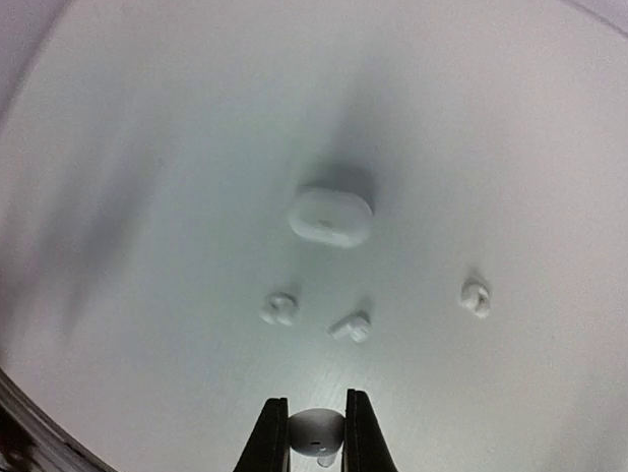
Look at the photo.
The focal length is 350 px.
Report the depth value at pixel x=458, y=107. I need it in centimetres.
28.6

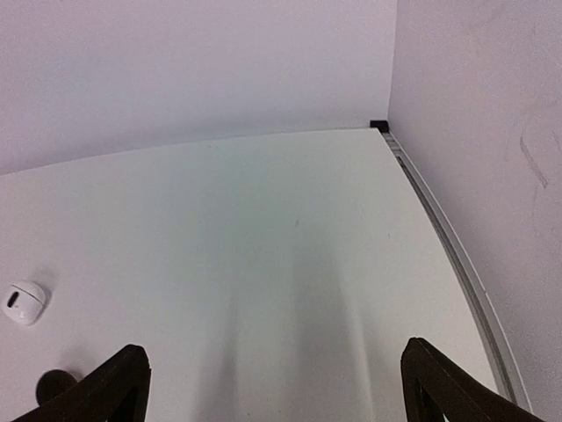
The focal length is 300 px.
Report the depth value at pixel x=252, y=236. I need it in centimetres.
29.0

